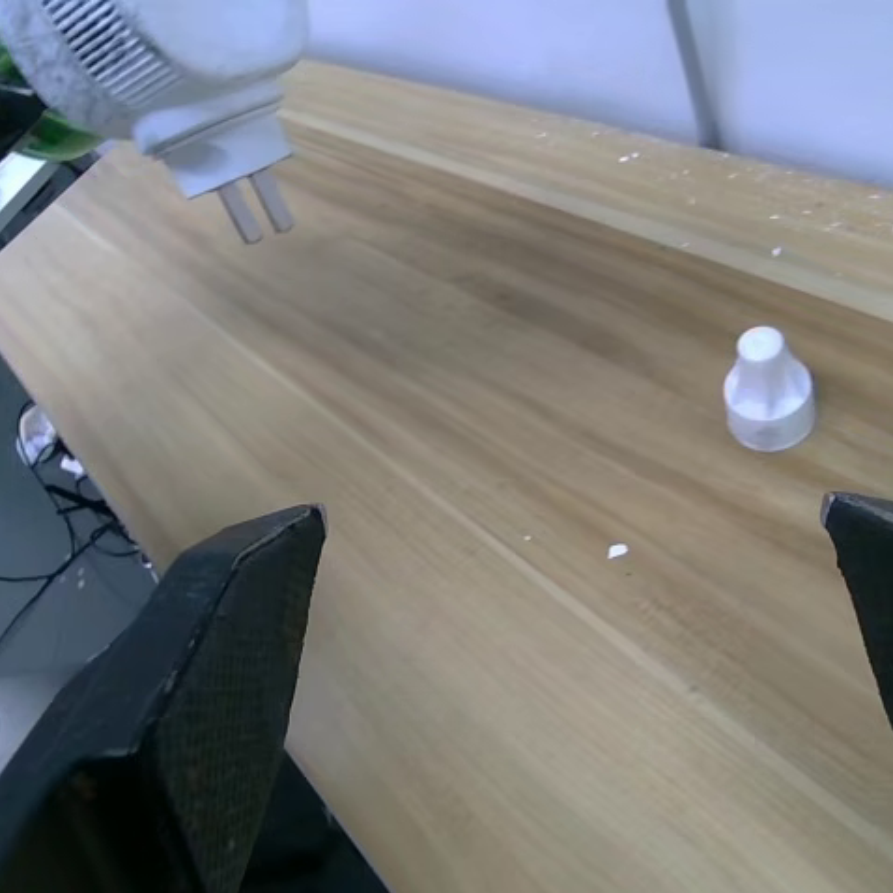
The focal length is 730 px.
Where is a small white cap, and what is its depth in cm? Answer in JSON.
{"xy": [766, 387], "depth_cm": 21.9}
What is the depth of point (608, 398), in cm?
27.3
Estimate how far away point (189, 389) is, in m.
0.377
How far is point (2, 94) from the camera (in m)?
0.169
